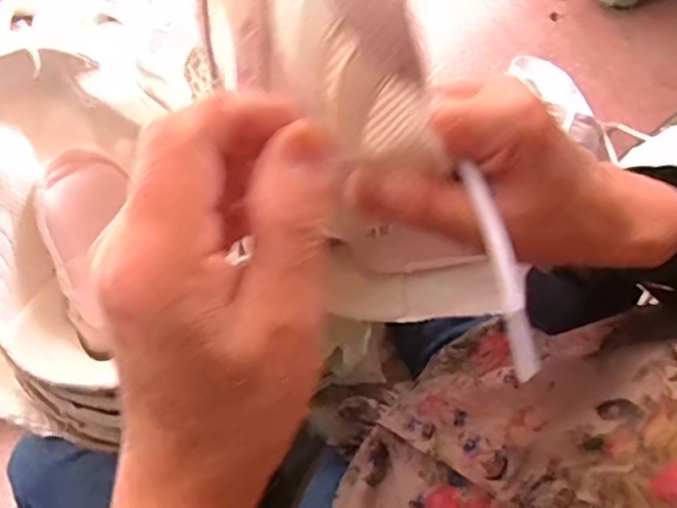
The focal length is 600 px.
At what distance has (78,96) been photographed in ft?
1.21

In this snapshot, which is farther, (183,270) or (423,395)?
(423,395)

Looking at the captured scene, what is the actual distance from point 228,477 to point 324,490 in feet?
1.23

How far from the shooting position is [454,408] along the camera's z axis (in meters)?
0.39

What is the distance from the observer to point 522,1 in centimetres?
118.8

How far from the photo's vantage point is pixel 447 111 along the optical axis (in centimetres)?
21.0

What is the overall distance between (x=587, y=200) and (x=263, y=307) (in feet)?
0.45

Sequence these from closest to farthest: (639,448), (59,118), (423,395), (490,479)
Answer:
1. (639,448)
2. (490,479)
3. (59,118)
4. (423,395)

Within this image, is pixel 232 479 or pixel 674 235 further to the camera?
pixel 674 235

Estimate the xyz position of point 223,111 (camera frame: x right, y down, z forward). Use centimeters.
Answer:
(-3.0, -3.7, 15.4)

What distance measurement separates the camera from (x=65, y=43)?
1.06m

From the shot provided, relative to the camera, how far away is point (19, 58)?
336 mm

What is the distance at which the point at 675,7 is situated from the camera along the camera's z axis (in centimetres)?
121.3

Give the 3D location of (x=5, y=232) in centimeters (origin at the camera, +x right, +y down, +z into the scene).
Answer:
(-19.8, -1.4, 35.7)

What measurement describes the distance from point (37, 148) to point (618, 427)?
35.3 cm

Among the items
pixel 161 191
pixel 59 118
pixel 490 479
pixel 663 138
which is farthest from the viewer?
pixel 663 138

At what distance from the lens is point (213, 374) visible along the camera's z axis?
0.15 m

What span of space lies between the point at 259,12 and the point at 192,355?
0.12 meters

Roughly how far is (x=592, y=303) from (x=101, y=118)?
31.0 cm

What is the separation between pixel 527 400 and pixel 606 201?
0.14 m

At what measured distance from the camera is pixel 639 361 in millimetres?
278

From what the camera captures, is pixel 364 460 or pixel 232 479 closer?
pixel 232 479

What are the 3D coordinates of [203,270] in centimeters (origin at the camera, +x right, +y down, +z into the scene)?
(-3.3, 0.4, 14.8)
